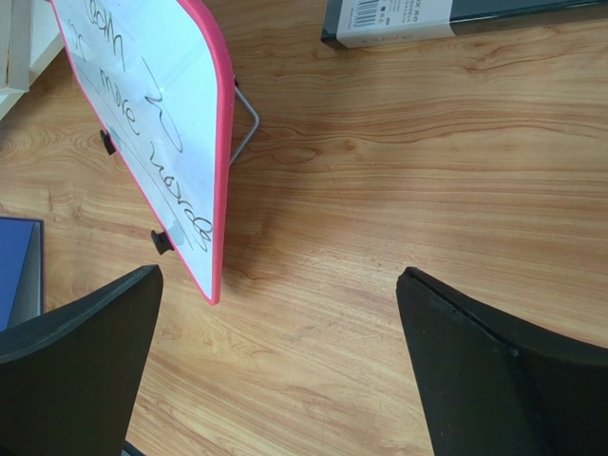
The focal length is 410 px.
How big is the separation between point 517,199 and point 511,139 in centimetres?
3.7

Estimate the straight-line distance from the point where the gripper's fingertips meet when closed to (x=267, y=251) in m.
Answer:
0.218

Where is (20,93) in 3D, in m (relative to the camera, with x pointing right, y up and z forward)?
(-0.398, 0.189, 0.545)

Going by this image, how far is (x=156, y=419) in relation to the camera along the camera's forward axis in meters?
0.467

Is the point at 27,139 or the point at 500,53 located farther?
the point at 27,139

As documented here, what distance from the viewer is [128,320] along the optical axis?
0.115 m

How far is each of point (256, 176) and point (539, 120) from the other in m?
0.221

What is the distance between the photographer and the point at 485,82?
264mm

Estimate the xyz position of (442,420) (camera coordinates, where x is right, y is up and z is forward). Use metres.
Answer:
(0.037, -0.051, 0.111)

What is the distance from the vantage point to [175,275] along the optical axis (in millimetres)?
441

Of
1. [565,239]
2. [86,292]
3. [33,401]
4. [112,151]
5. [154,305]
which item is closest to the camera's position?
[33,401]

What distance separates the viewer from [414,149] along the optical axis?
290 mm

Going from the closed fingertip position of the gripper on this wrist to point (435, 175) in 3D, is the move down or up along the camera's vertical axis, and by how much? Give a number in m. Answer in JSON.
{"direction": "up", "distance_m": 0.052}

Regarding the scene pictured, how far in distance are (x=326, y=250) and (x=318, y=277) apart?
0.079 ft

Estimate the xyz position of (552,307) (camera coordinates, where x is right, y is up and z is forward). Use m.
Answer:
(0.145, -0.046, 0.247)

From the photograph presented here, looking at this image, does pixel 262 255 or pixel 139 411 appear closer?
pixel 262 255

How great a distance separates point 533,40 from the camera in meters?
0.249

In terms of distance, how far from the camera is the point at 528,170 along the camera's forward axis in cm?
25.2

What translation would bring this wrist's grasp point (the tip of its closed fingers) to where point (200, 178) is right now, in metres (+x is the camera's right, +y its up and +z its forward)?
(-0.051, 0.046, 0.090)

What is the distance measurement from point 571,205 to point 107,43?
0.323 meters

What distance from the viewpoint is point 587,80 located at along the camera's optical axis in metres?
0.235

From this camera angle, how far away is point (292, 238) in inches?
13.83

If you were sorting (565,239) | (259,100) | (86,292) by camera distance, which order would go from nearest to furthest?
(565,239) < (259,100) < (86,292)

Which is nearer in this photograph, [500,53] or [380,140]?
[500,53]

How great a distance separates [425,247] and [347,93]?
0.131 m

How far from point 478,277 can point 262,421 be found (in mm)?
234

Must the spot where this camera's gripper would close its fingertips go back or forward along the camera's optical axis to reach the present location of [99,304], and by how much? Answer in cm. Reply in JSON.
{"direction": "back", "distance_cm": 4.9}
